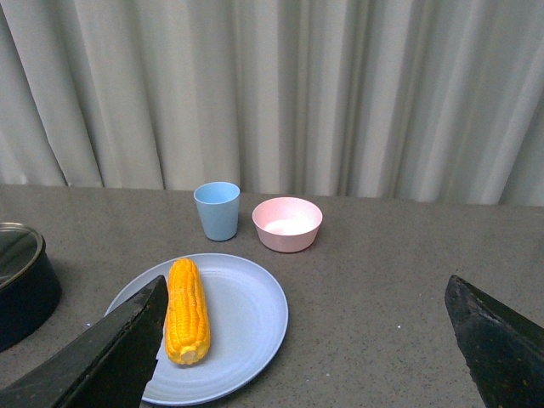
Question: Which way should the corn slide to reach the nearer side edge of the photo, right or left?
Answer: left

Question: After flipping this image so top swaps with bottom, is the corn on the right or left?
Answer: left

